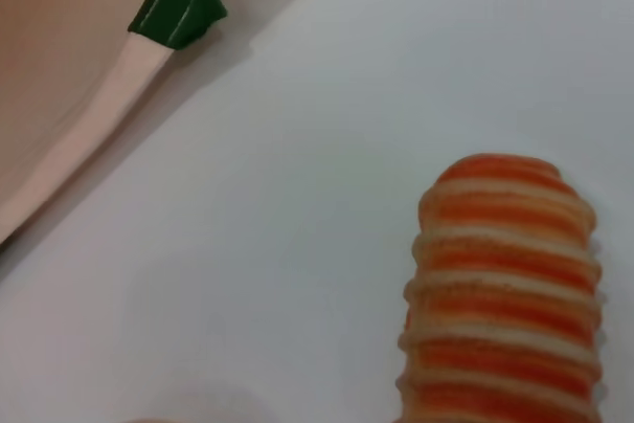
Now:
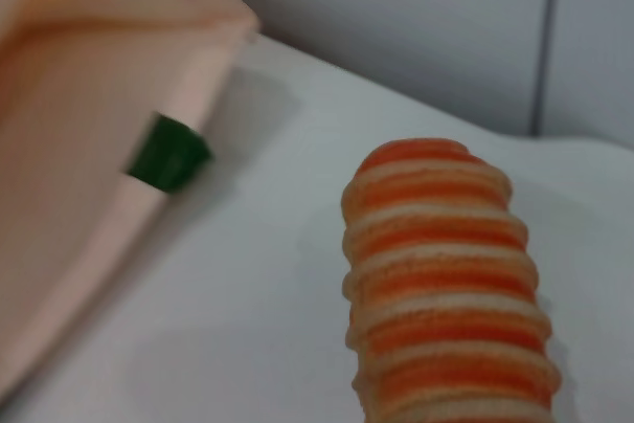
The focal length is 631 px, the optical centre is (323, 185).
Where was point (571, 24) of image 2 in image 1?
out of view
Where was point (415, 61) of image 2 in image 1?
out of view
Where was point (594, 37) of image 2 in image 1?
out of view
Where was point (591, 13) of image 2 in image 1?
out of view
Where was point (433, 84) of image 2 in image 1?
out of view
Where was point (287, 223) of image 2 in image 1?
[307, 84]
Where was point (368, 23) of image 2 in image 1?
out of view
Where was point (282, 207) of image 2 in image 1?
[303, 68]
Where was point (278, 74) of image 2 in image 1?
out of view
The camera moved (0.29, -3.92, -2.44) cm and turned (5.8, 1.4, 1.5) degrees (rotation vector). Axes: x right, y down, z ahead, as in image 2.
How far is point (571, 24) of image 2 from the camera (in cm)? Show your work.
Same point in image 1: out of view, so can't triangulate
Depth ≈ 31.8 cm
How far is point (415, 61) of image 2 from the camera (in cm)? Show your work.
Same point in image 1: out of view, so can't triangulate
Depth ≈ 40.9 cm
